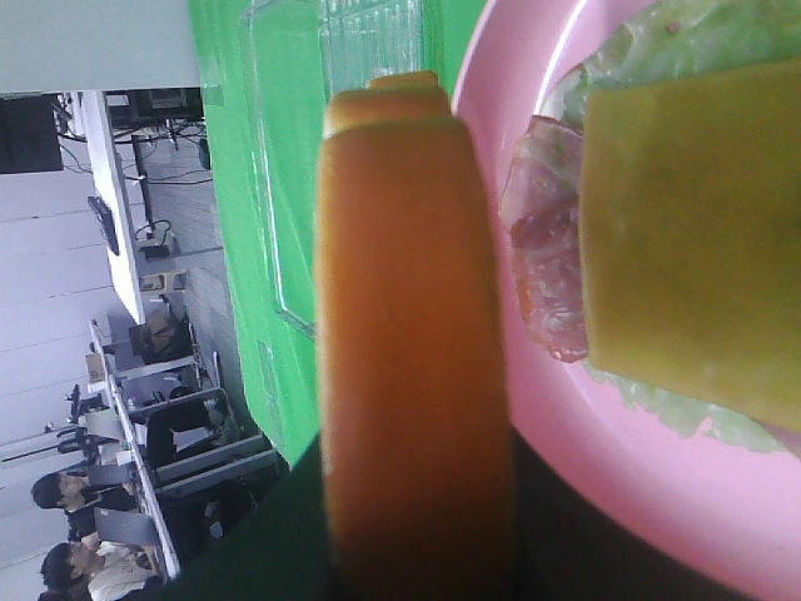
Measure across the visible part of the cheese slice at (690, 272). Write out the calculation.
True span ~ 7.9 cm
Opposite edges: (690, 79), (690, 395)
Span in pixels = 395 - 79 = 316 px
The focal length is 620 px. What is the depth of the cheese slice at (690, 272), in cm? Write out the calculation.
Distance = focal length * true span / span in pixels = 620 * 7.9 / 316 = 15.5 cm
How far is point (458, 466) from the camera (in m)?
0.07
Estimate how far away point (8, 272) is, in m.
3.45
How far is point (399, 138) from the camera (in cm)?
7.1
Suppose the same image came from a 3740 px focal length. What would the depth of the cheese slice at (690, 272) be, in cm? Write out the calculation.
Distance = focal length * true span / span in pixels = 3740 * 7.9 / 316 = 93.5 cm
